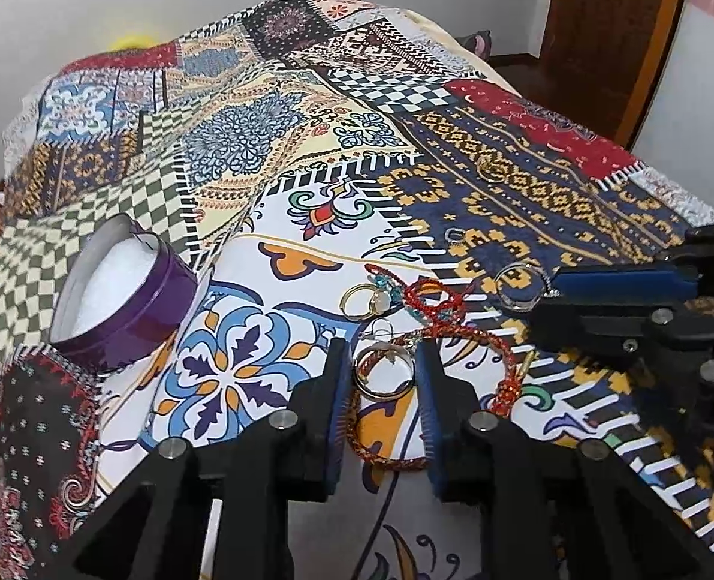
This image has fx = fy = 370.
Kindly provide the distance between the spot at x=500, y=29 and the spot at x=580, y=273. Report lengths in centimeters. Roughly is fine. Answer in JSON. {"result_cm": 207}
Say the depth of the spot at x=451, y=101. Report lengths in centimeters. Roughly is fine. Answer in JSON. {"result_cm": 31}
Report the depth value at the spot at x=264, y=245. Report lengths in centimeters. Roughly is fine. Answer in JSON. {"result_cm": 18}
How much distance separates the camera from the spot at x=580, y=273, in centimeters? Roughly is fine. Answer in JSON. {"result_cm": 12}
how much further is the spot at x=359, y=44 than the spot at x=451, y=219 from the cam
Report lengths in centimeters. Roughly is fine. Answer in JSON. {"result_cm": 33}
